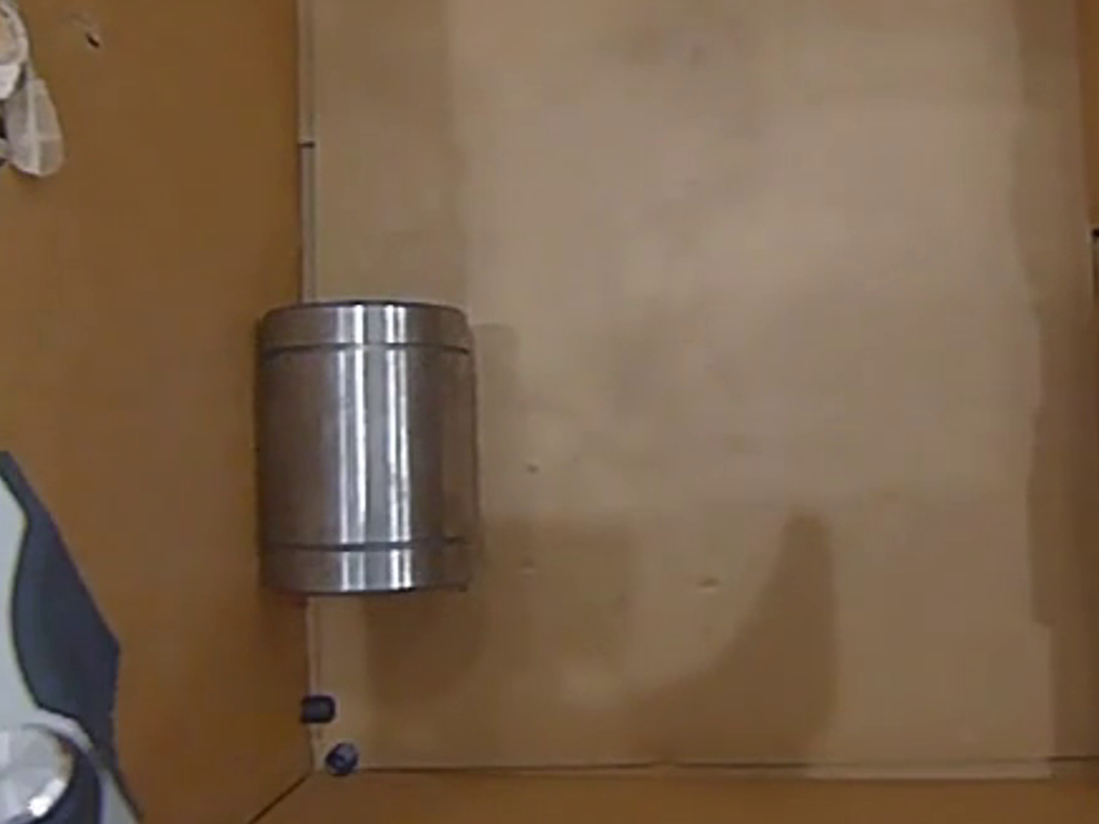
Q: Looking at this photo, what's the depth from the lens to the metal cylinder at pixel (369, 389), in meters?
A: 0.29
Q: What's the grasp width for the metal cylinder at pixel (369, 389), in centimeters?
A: 5
